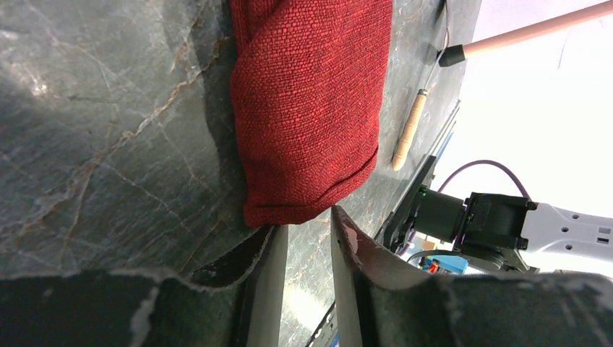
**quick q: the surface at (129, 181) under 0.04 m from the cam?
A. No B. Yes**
A

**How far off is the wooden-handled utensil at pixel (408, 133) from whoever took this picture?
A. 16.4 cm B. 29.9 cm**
B

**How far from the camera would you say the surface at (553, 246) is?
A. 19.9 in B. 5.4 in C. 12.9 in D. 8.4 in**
C

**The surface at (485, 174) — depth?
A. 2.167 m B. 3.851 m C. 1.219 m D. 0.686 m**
D

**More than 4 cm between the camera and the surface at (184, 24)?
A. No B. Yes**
B

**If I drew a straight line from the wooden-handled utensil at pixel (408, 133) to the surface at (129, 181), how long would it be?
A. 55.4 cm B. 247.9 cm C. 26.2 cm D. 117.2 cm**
C

